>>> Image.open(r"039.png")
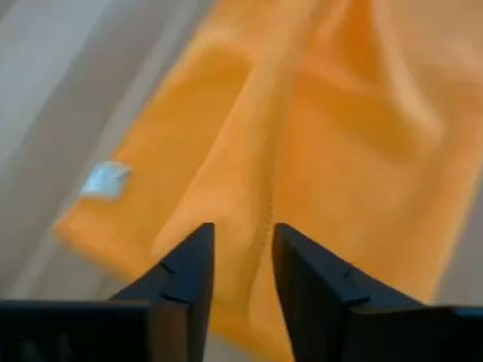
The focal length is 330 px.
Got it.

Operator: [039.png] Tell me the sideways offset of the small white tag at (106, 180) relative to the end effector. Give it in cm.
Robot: It comes to 7.4 cm to the left.
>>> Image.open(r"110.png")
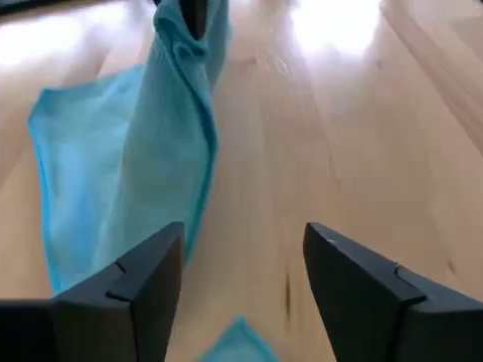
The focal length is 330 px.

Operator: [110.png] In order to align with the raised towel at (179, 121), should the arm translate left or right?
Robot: That's left.
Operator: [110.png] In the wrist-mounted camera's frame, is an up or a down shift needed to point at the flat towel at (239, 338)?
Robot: I'd say down.
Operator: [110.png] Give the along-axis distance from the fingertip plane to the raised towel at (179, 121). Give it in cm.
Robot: 7.0 cm along the approach axis.
